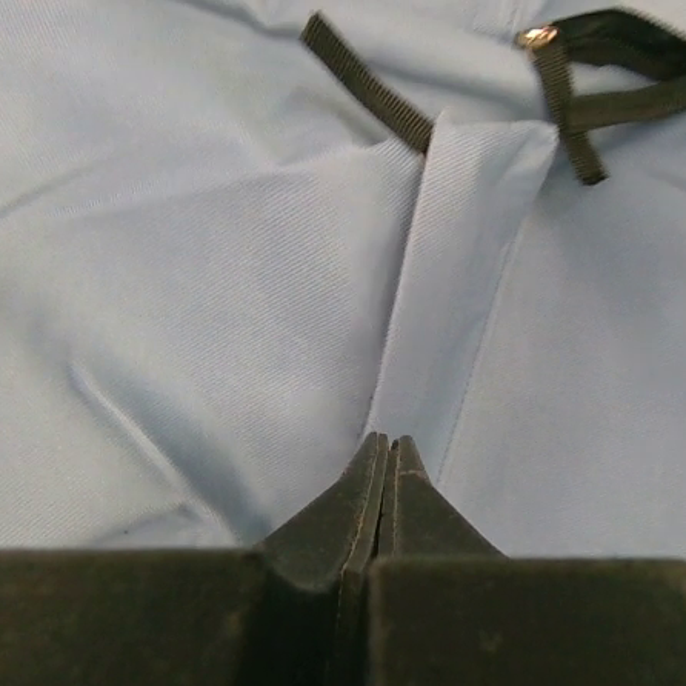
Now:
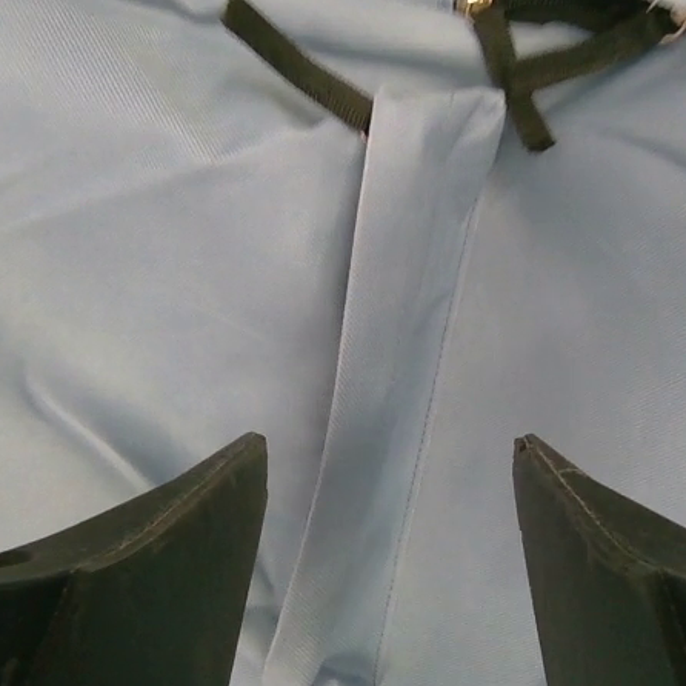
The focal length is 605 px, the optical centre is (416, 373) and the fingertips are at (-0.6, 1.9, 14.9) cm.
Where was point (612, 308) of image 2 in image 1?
[642, 341]
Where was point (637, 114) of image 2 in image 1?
out of view
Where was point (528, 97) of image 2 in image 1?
[583, 134]
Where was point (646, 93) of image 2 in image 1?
out of view
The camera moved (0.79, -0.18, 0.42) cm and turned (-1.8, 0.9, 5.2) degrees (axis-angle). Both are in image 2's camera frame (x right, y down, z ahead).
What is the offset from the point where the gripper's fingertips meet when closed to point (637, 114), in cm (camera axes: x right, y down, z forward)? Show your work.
In image 1: out of view, so can't triangulate
Depth ≈ 19.2 cm
Right of the camera = (x - centre x) · depth / focal length = (637 - 416) · 19.2 / 605 = 7.0 cm
Down from the camera = (y - centre y) · depth / focal length = (114 - 373) · 19.2 / 605 = -8.2 cm
Offset = (right, down, depth) - fingertips = (7.0, -8.2, 19.2) - (-0.6, 1.9, 14.9) = (7.6, -10.1, 4.3) cm
Would the fingertips close on that exact spot? no
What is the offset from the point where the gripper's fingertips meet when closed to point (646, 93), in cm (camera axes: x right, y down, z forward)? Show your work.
In image 1: out of view, so can't triangulate
Depth ≈ 19.0 cm
Right of the camera = (x - centre x) · depth / focal length = (646 - 416) · 19.0 / 605 = 7.2 cm
Down from the camera = (y - centre y) · depth / focal length = (93 - 373) · 19.0 / 605 = -8.8 cm
Offset = (right, down, depth) - fingertips = (7.2, -8.8, 19.0) - (-0.6, 1.9, 14.9) = (7.8, -10.7, 4.1) cm
Would the fingertips close on that exact spot? no
